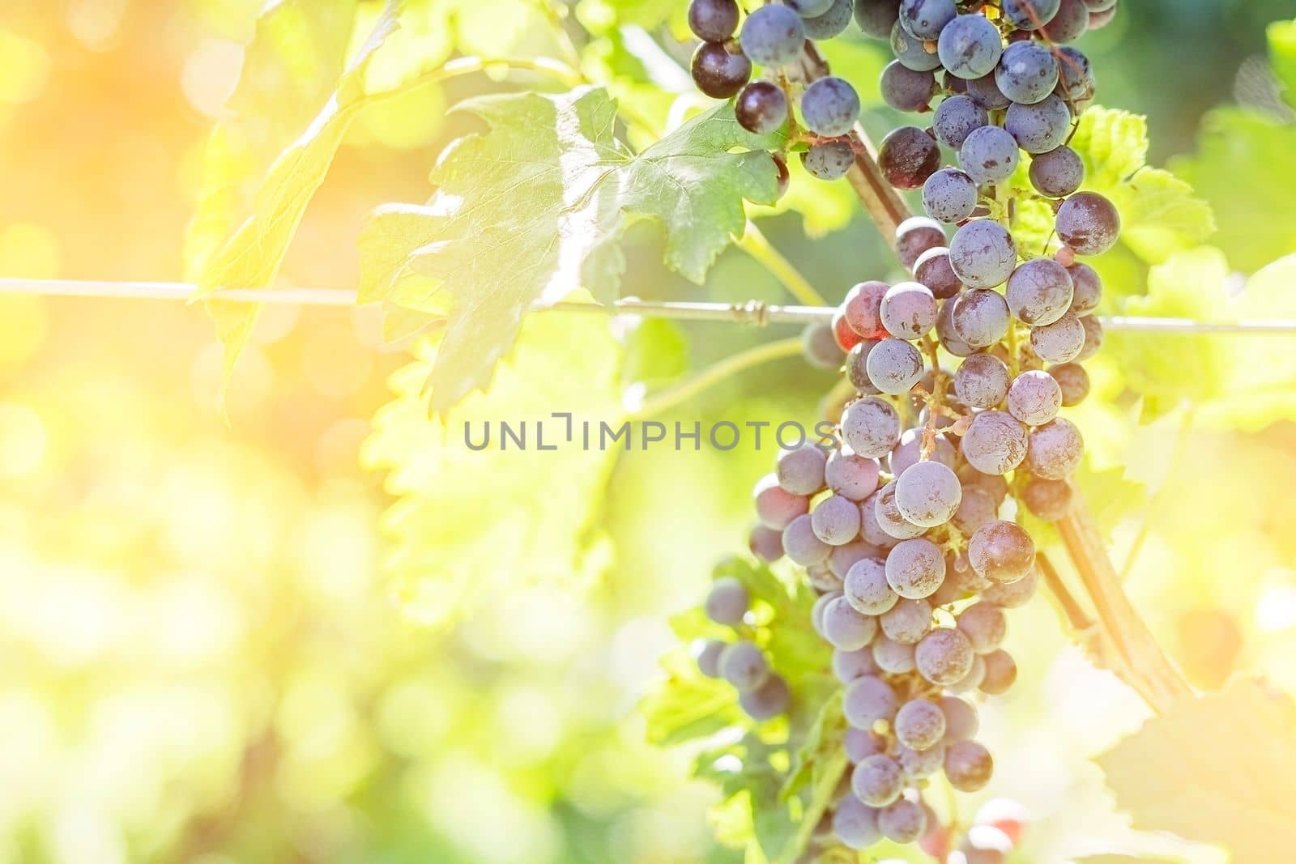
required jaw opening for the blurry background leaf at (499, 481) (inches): 4.3
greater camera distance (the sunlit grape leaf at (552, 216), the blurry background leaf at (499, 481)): blurry background leaf
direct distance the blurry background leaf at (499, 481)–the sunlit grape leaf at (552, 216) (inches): 6.1
